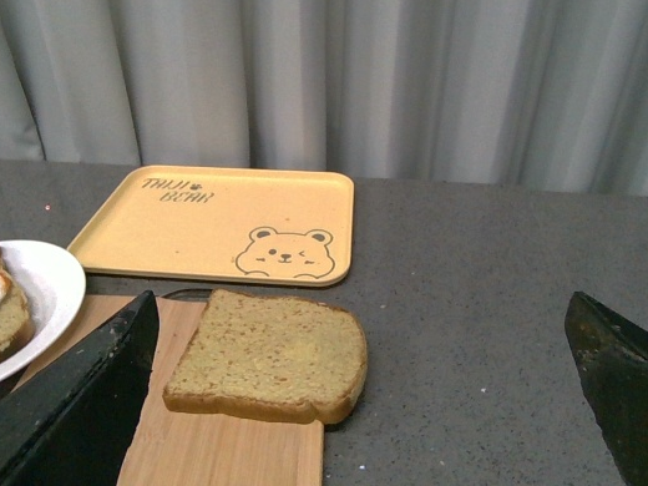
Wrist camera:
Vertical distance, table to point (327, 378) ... 0.032 m.
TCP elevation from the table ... 0.266 m.
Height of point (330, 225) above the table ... 0.000 m.
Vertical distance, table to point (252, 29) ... 0.202 m.
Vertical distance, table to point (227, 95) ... 0.121 m.
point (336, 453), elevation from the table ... 0.000 m.
